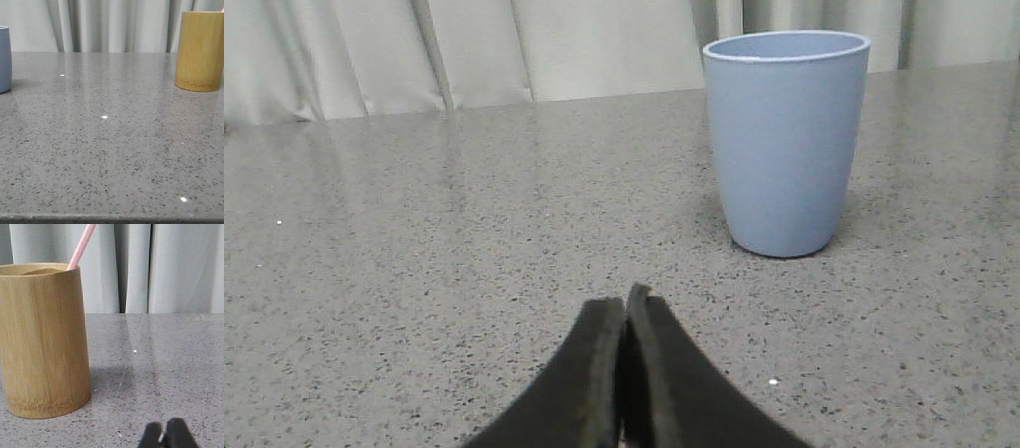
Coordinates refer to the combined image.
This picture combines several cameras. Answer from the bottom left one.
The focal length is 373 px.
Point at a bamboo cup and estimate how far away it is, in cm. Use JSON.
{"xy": [38, 341], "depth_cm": 31.3}
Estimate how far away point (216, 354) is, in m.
0.487
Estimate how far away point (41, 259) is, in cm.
68.3
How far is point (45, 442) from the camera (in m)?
0.303
